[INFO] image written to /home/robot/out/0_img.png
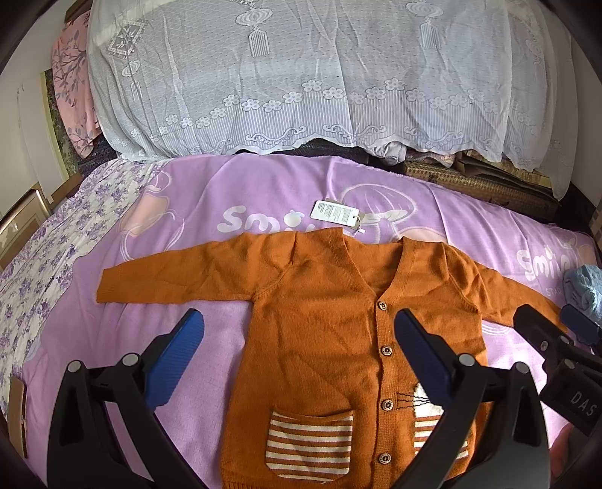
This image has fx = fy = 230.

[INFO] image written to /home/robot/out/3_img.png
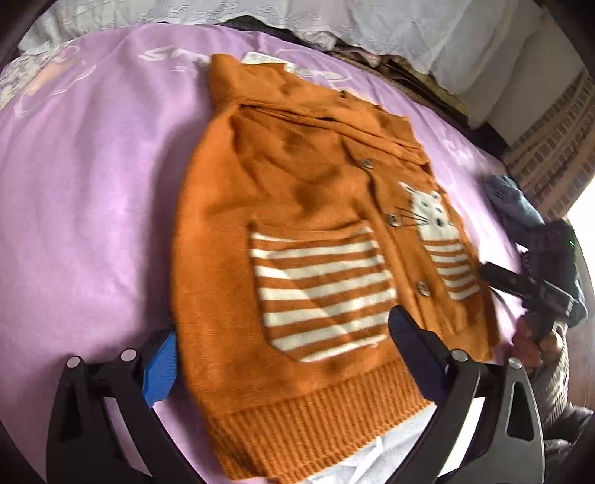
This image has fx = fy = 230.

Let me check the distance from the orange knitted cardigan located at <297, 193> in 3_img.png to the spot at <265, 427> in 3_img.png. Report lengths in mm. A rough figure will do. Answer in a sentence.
The vector from the orange knitted cardigan located at <297, 193> in 3_img.png to the spot at <265, 427> in 3_img.png has a length of 139 mm.
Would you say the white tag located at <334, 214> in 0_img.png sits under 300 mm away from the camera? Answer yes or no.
no
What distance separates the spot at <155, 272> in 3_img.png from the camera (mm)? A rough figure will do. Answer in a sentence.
From the look of it, the spot at <155, 272> in 3_img.png is 100 mm from the camera.
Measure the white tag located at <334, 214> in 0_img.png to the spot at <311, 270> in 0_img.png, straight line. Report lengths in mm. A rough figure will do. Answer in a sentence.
A string stretched from the white tag located at <334, 214> in 0_img.png to the spot at <311, 270> in 0_img.png would measure 146 mm.
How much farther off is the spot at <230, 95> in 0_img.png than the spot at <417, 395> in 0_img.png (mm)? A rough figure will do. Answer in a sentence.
The spot at <230, 95> in 0_img.png sits deeper in the scene than the spot at <417, 395> in 0_img.png, by 348 mm.
